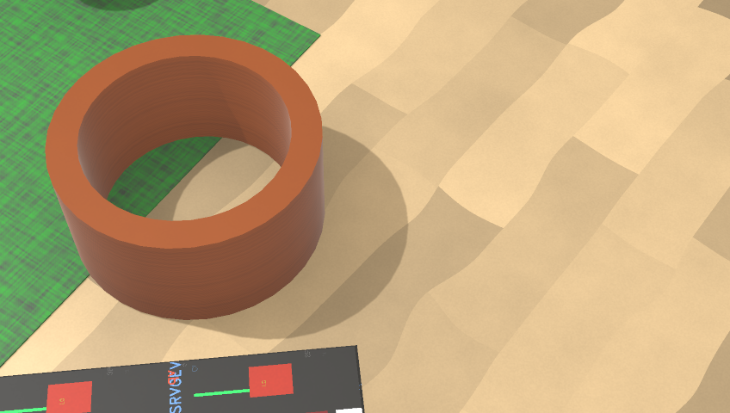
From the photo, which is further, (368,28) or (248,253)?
(368,28)

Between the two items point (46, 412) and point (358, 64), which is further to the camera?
point (358, 64)

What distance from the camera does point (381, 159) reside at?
429mm

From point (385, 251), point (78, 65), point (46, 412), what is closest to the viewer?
point (46, 412)

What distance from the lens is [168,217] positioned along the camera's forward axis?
0.411 metres

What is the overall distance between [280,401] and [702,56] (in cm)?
27.0

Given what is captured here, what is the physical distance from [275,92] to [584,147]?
135mm

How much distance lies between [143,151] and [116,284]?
7.1 centimetres

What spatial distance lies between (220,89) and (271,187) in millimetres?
68

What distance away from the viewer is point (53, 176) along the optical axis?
0.361 meters

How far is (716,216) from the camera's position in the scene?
0.415m

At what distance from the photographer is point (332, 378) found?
307mm

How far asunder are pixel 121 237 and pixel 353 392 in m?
0.099

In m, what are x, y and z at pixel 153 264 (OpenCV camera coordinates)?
(-0.072, 0.020, 0.354)

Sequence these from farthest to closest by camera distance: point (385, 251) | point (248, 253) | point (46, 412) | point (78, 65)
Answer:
point (78, 65) > point (385, 251) > point (248, 253) > point (46, 412)

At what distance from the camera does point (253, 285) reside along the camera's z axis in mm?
376

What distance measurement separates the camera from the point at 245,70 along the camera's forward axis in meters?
0.394

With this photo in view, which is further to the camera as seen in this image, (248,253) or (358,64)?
(358,64)

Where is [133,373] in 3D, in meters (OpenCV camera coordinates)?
(-0.068, 0.049, 0.307)

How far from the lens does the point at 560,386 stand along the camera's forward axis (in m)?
0.371

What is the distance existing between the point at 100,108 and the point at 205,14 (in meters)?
0.105

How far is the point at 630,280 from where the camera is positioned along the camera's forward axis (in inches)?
15.65

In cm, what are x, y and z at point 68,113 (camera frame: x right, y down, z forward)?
(-10.7, -3.4, 37.8)
